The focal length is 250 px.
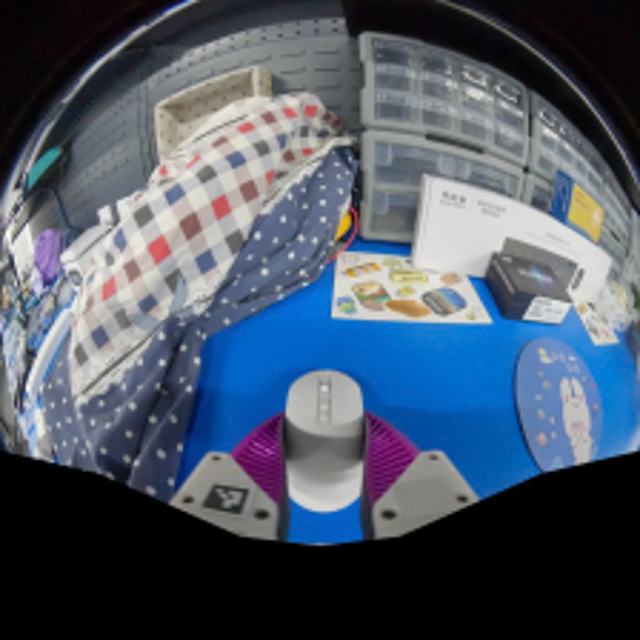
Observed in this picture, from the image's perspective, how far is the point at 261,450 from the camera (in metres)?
0.101

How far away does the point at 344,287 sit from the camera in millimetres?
323

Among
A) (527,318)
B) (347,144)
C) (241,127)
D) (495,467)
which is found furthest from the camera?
(347,144)

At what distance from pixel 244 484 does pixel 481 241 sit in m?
0.385

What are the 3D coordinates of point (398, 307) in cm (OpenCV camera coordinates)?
(9.4, -1.5, 29.3)

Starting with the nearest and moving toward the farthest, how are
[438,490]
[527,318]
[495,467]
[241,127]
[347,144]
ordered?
1. [438,490]
2. [495,467]
3. [241,127]
4. [527,318]
5. [347,144]

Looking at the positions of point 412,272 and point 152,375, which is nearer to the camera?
point 152,375

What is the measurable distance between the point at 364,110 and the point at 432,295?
27.9 cm

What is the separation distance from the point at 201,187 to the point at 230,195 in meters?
0.031

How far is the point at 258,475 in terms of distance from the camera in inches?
3.21

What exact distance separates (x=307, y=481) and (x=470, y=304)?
0.962 feet

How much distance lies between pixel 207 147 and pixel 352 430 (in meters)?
0.299

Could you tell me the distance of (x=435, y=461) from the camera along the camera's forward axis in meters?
0.085

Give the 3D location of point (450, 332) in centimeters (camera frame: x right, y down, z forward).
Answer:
(14.9, 1.6, 26.1)

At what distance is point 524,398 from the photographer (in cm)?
18.6

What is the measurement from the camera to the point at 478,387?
208 millimetres

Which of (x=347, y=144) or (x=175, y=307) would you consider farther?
(x=347, y=144)

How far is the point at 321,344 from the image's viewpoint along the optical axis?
257 mm

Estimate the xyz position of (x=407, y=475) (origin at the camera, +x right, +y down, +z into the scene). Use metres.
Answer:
(0.034, 0.061, 0.079)

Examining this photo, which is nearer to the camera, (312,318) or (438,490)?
(438,490)

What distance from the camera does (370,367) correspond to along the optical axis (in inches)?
9.24

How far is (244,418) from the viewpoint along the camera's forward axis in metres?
0.198

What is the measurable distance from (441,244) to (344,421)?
0.964ft
